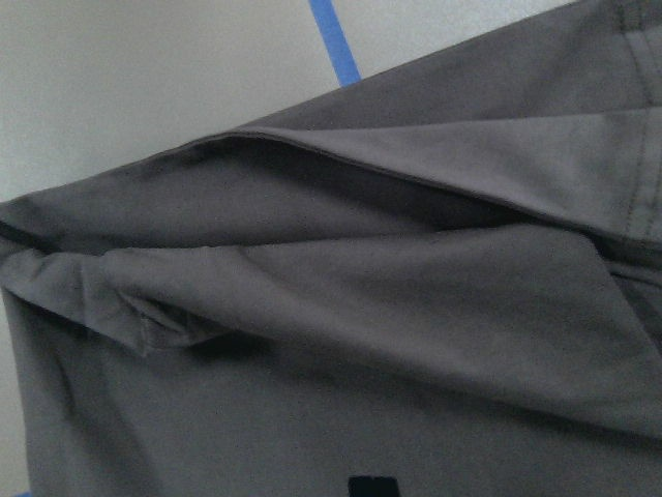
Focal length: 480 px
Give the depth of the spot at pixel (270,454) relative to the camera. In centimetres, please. 20.4 centimetres or so.
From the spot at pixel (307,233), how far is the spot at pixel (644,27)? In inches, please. 6.2 inches
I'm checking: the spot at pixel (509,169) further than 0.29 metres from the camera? No
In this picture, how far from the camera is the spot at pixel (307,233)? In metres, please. 0.209 metres, roughly.
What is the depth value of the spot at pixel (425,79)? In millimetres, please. Its depth is about 209 millimetres.
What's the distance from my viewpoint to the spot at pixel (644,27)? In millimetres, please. I'd estimate 187 millimetres.
